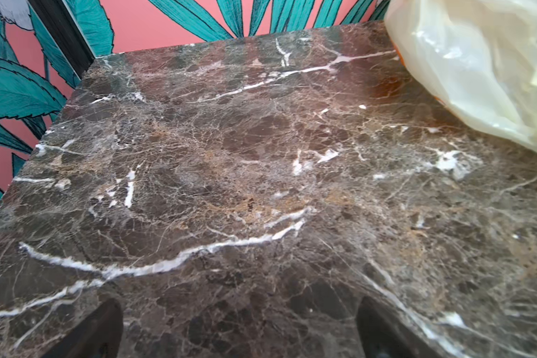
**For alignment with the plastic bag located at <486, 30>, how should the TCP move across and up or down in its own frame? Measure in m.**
Right: 0.162 m, up: 0.097 m.

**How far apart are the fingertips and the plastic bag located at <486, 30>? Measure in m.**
0.222 m.

